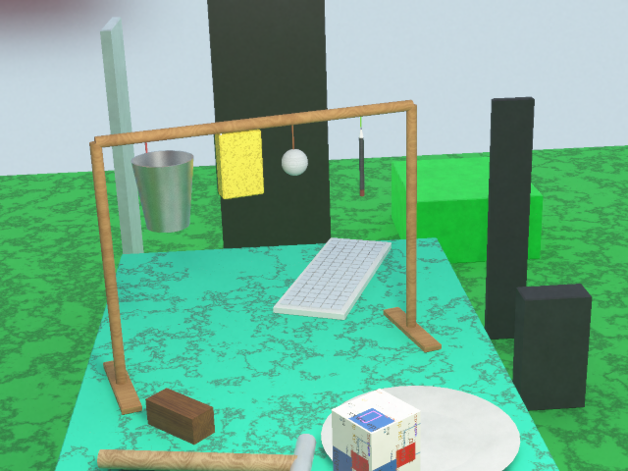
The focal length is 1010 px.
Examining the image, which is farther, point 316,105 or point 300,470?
point 316,105

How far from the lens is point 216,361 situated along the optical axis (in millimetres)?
1608

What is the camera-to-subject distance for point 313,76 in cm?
322.9

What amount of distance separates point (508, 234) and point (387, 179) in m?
2.073

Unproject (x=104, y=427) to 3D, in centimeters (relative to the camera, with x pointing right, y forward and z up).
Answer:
(-29.7, 142.8, -27.2)

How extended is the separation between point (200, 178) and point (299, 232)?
2.340 metres

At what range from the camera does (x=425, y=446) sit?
4.417 feet

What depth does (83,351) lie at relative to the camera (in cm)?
364.2

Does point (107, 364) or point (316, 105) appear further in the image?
point (316, 105)

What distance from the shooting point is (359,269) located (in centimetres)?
191.1

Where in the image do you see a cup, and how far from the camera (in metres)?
(165, 188), 1.372 metres

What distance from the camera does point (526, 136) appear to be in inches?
132.86

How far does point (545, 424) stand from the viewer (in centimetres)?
307.6

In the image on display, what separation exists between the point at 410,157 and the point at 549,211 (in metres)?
3.504

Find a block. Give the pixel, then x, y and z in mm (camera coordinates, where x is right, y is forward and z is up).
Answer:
[181,416], at (-182, 1376, -247)

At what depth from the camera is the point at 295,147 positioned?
3.306 meters

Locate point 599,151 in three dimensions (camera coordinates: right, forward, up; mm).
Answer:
(1672, 5906, 492)

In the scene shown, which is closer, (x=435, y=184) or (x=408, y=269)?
(x=408, y=269)

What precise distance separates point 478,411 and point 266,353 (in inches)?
14.93
